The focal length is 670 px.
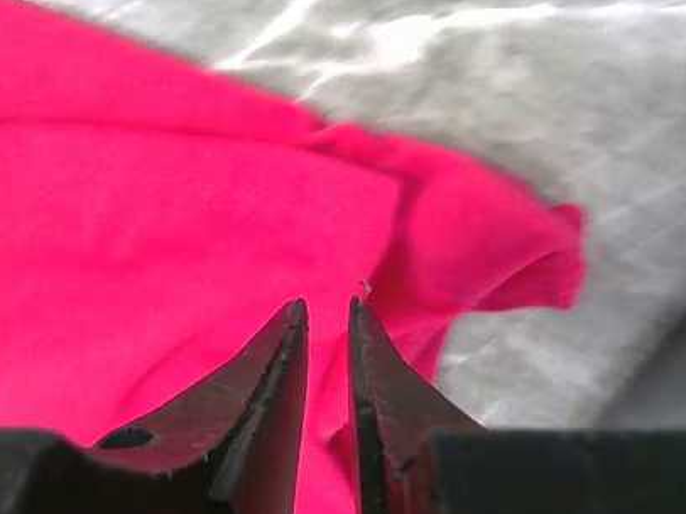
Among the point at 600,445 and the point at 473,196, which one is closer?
the point at 600,445

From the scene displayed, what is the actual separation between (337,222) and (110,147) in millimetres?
70

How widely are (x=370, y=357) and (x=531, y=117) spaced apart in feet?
0.36

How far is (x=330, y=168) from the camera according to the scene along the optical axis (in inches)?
7.09

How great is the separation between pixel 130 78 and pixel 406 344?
0.372 ft

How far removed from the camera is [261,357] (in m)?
0.11

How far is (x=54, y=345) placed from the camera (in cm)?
21.9

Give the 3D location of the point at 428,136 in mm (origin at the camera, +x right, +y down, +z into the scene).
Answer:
(25, -35, 193)

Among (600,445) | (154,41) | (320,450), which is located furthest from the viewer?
(320,450)

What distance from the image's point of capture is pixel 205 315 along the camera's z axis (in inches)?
8.13

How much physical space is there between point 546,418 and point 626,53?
0.12 m

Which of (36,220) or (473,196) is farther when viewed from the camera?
(36,220)

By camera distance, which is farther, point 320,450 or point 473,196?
point 320,450

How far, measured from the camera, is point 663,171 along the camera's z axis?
0.619 feet

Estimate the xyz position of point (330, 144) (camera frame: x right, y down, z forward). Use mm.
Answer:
(-4, -32, 187)

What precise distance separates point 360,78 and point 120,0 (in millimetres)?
73

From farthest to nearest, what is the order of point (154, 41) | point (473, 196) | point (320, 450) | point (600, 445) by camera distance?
point (320, 450)
point (154, 41)
point (473, 196)
point (600, 445)

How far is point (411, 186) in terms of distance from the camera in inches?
7.08

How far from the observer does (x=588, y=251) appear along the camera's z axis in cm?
20.1

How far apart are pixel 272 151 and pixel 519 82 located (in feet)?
0.23

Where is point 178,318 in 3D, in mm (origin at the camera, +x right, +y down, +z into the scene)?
(-51, 19, 208)

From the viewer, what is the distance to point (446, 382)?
22.7 cm

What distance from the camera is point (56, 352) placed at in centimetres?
21.9
